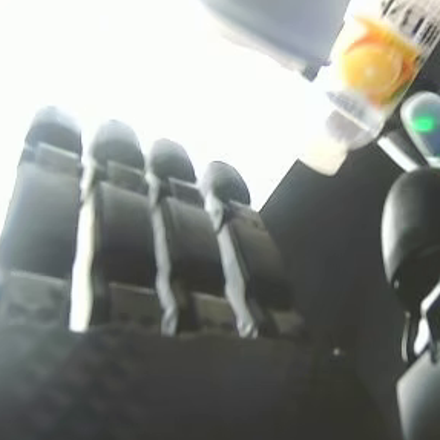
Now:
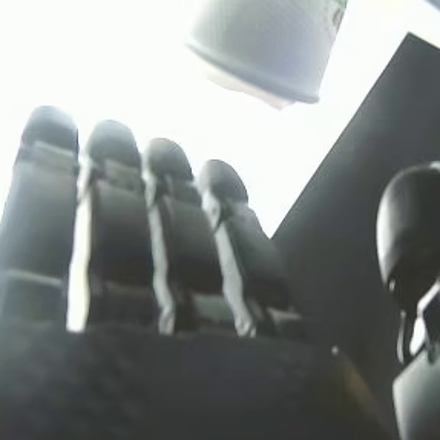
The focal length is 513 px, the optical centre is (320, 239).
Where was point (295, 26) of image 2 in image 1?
out of view
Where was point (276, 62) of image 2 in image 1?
[290, 16]
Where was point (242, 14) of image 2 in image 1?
out of view
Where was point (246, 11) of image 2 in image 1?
out of view
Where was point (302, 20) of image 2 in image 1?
out of view
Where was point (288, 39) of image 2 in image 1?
out of view
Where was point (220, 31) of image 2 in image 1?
out of view
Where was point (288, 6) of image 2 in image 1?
out of view
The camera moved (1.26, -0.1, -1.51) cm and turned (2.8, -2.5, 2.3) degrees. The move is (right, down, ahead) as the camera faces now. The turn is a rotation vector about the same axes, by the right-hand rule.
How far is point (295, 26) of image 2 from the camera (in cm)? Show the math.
Match in image 1: out of view, so can't triangulate
Depth by eye: about 22.1 cm
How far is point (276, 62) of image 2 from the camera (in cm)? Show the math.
Match in image 1: (290, 16)
Lens distortion: small
With the camera's turn undone = (290, 16) rotated by (-2.8, 2.5, -2.3) degrees = (305, 47)
Disparity in x = 305 - 276 = 29 px
Pixels from centre = 305 - 320 = -15 px
Depth = (focal length * move right - pixels from centre * move ahead) / disparity = (513 * 1.26 - (-15) * (-1.51)) / 29 = (646.38 - 22.65) / 29 = 623.73 / 29 = 21.5 cm
